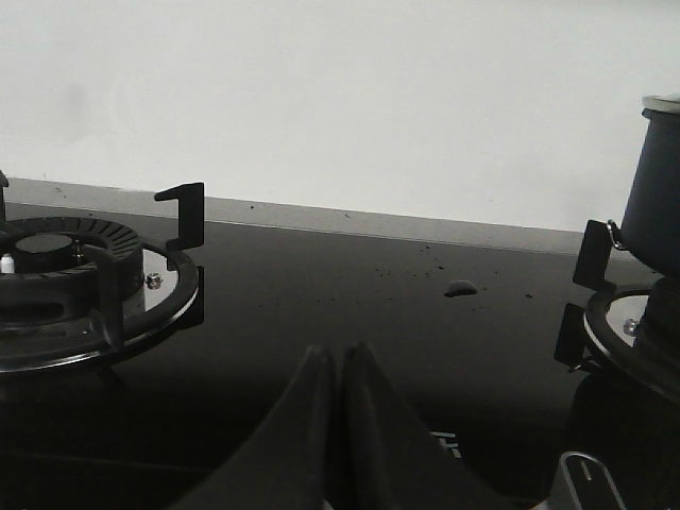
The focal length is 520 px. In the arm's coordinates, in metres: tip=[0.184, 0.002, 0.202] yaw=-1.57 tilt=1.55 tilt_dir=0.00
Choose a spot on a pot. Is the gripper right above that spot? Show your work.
Pot: pixel (652, 190)
Going straight down, the gripper lands: below the picture
Gap right in the picture ≈ 0.174 m
Gap up in the picture ≈ 0.180 m
Picture right, in the arm's axes = (cos(yaw), sin(yaw)) = (cos(-1.57), sin(-1.57)) = (0.001, -1.000)
Picture up, in the arm's axes = (-sin(yaw), cos(yaw)) = (1.000, 0.001)
Move = gap right × picture right + gap up × picture up = 0.174 × (0.001, -1.000) + 0.180 × (1.000, 0.001) = (0.180, -0.174) m
Goal = tip + move = (0.184, 0.002) + (0.180, -0.174) = (0.364, -0.172) m
Length of the move = √(0.180² + (-0.174)²) = 0.250 m
Lined up (within 0.02 m)? 0.250 ≥ 0.02, so no
